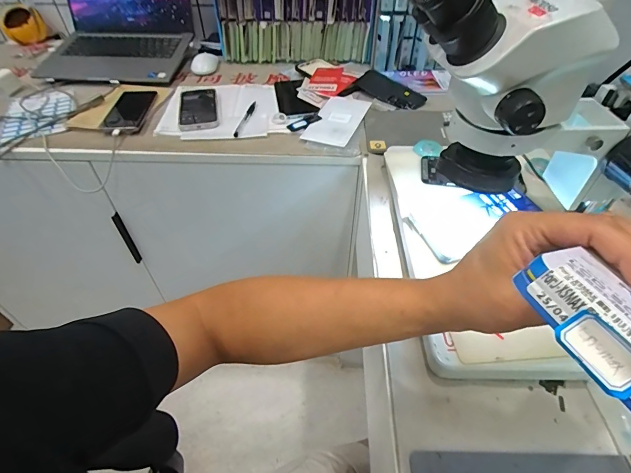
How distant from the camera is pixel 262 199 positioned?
28.31 inches

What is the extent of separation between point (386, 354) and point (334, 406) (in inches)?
33.33

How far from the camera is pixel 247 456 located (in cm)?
101.6

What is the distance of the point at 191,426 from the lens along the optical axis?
3.494 ft

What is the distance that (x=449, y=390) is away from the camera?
0.335 m

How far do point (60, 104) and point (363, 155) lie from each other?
2.239 feet

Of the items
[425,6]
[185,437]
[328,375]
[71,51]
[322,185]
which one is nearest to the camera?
[425,6]

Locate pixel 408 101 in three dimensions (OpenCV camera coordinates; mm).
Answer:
(194, -283, 744)

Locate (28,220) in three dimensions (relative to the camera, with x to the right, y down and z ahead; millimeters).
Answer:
(-614, -35, 761)

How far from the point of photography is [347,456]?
551 mm

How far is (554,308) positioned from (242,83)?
823mm

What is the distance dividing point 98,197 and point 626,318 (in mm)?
810

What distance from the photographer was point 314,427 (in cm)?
106.3

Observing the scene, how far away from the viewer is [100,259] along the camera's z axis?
0.830m

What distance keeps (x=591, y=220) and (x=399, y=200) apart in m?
0.306

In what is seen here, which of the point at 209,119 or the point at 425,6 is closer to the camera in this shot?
the point at 425,6

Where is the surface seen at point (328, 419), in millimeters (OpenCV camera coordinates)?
(38, 554, 1074)

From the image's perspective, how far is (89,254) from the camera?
2.695 feet

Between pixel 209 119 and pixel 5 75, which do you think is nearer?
pixel 209 119

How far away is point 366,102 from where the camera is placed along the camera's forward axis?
70.7 cm

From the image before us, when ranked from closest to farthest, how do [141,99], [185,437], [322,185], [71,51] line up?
[322,185], [141,99], [71,51], [185,437]

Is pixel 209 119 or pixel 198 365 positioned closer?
pixel 198 365

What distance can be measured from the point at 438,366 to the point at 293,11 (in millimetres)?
811
